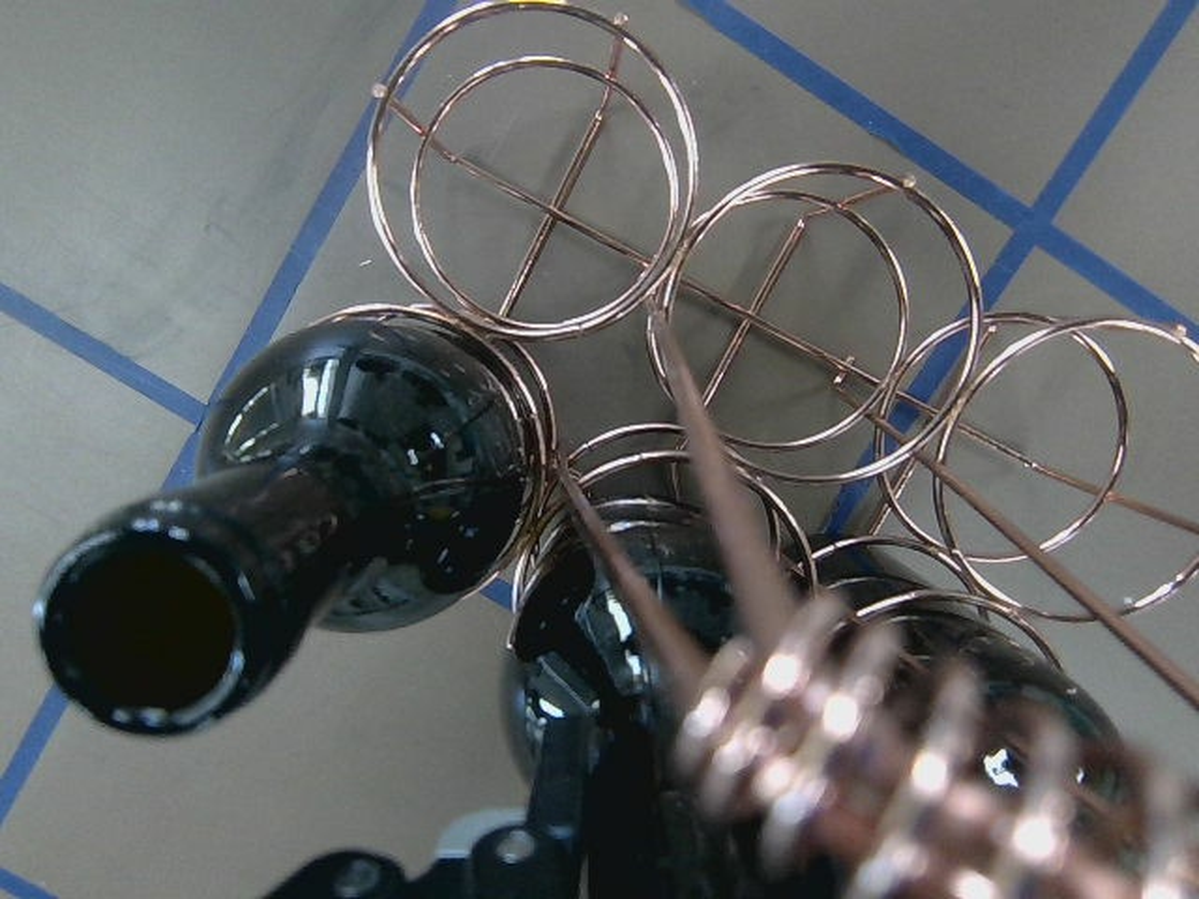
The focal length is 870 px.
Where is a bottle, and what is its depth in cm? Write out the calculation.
Position in the image: (371, 469)
Opposite edges: (228, 387), (345, 628)
Span in pixels = √((345 - 228)² + (628 - 387)²) = 268 px
Physical span ≈ 5.9 cm
Depth = focal length × physical span / span in pixels = 870 × 5.9 / 268 = 19.2 cm
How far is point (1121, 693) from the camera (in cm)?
37.0
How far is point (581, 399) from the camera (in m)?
0.35
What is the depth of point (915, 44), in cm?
32.6
